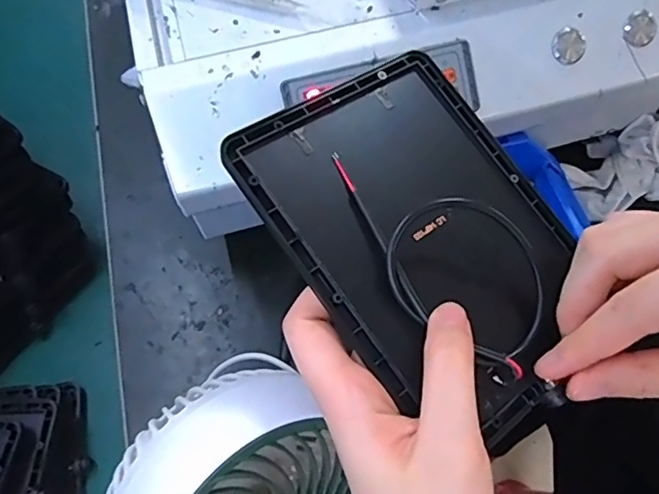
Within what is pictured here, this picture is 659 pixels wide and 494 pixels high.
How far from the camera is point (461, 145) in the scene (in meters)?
0.264

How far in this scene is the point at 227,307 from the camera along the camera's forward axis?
0.418m

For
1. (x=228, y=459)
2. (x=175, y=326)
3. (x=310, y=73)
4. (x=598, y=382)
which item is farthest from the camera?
(x=175, y=326)

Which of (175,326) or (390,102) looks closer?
(390,102)

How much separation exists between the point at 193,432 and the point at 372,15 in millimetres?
254

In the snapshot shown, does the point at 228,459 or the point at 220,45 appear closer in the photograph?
the point at 228,459

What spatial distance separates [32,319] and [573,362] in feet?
1.254

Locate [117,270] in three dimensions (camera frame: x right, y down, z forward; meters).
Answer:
(-0.163, 0.018, 0.442)

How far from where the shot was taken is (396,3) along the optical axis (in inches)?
13.35

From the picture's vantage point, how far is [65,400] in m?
0.405

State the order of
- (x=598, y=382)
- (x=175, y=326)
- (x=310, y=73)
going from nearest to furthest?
1. (x=598, y=382)
2. (x=310, y=73)
3. (x=175, y=326)

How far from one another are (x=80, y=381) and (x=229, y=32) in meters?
0.268

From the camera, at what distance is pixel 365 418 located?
0.644 feet

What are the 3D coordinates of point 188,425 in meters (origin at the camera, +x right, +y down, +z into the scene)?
(-0.062, 0.079, 0.251)

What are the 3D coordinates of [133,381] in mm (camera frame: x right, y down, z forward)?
(-137, 94, 399)

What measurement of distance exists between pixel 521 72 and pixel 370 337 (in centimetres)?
21.6

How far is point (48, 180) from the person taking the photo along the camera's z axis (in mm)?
429

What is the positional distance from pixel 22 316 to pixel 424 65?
34.4cm

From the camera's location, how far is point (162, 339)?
0.411m

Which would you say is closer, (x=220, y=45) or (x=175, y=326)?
(x=220, y=45)

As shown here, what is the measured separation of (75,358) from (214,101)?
23.2 cm

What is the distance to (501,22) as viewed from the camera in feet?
1.100

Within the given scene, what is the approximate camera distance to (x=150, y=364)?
1.323 feet
